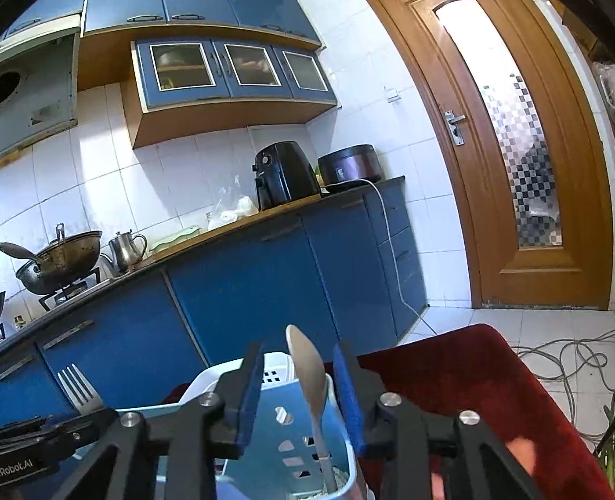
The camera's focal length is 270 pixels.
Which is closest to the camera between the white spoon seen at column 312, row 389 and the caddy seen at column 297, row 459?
Between the white spoon seen at column 312, row 389 and the caddy seen at column 297, row 459, the lens is nearest to the white spoon.
